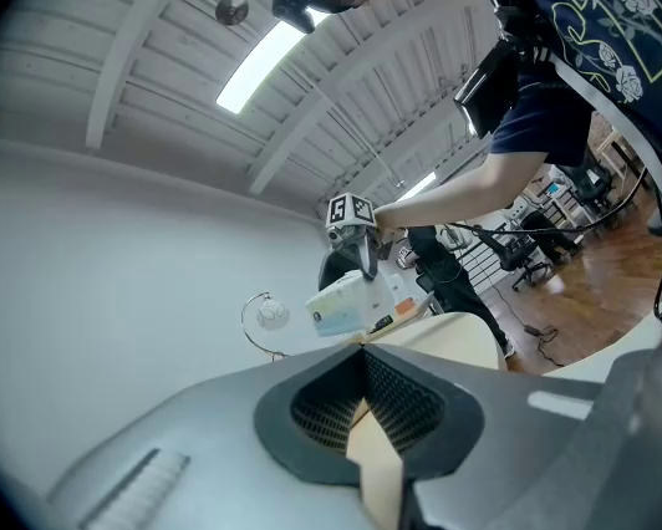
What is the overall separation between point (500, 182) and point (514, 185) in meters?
0.03

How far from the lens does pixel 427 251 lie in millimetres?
1201

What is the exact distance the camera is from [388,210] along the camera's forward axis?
13.51 inches

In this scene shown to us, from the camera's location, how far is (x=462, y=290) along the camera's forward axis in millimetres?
1095

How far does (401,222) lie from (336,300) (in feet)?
0.68

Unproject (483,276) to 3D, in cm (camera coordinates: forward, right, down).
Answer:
(248.7, 247.6, 22.1)

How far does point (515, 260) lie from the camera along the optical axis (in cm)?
125.2

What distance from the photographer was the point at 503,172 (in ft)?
0.68

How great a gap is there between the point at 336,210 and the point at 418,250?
107.8 cm

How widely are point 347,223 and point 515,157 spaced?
29.8 centimetres

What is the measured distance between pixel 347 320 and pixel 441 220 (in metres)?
0.26

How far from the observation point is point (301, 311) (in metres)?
1.76

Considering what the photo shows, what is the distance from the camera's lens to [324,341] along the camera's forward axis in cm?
172.3

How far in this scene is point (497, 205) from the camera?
0.24m

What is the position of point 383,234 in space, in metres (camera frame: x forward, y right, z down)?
(0.363, 0.106, -0.062)

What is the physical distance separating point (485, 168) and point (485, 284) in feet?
10.18

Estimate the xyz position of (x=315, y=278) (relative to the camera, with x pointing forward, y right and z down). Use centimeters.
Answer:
(216.5, -18.0, 15.1)

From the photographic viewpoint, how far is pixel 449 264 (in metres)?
1.16
